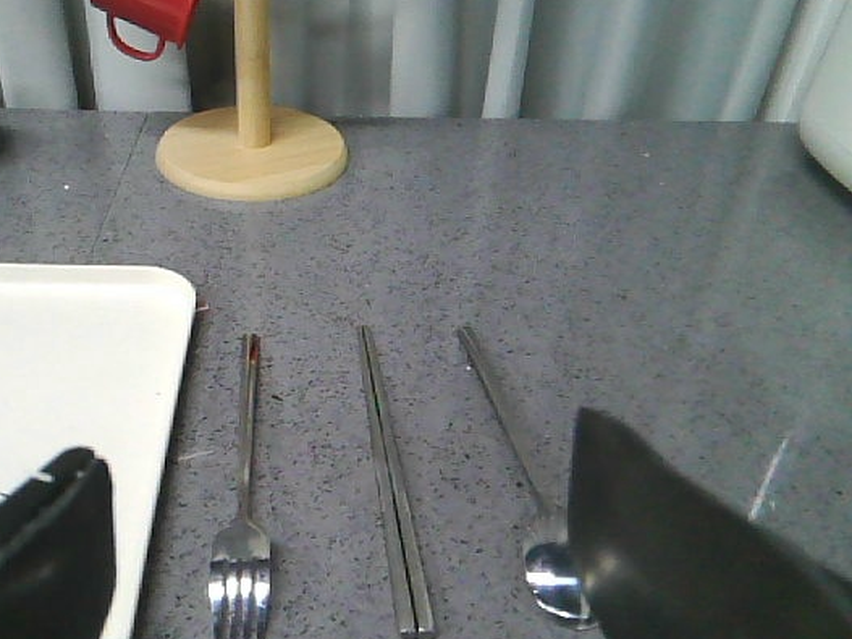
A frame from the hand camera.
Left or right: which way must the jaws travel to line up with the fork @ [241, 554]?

Left.

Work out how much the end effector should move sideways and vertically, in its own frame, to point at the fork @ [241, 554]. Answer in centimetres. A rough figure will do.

4 centimetres to the left, 15 centimetres down.

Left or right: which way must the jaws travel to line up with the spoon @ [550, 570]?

Right.

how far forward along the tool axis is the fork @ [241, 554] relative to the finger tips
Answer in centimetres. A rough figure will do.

17 centimetres.

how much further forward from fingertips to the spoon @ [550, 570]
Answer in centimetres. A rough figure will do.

17 centimetres.

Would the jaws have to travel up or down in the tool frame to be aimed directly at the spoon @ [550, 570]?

Down.

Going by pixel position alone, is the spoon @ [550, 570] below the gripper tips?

Yes.

